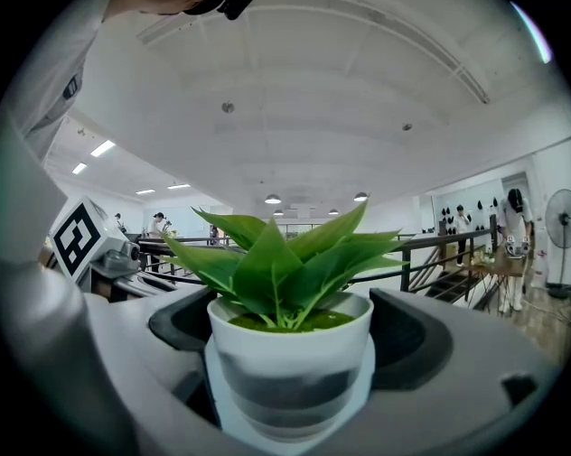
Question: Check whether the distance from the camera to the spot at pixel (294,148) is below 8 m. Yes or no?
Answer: Yes.

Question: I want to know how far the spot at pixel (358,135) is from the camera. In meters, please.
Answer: Roughly 2.864 m.

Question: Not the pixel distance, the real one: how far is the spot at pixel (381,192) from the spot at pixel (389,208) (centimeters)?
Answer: Roughly 65.4 cm.

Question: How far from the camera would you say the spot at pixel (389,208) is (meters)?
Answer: Roughly 4.252 m.

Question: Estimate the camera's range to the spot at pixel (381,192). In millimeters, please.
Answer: Roughly 4342 mm.

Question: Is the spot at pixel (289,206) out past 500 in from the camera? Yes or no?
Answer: No.

